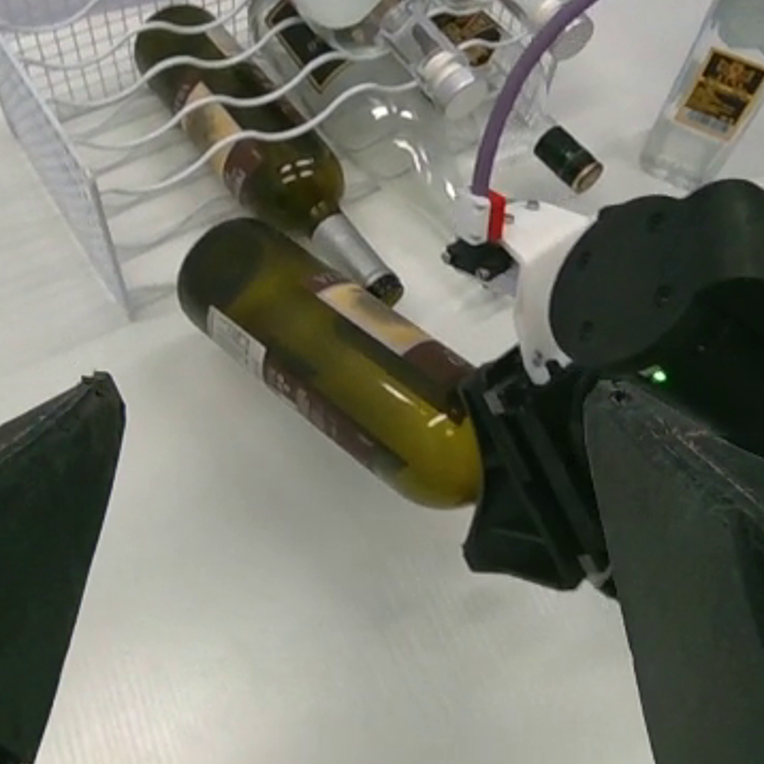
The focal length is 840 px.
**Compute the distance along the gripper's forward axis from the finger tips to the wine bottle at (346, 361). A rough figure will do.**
16 cm

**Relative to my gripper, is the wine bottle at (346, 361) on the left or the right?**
Left

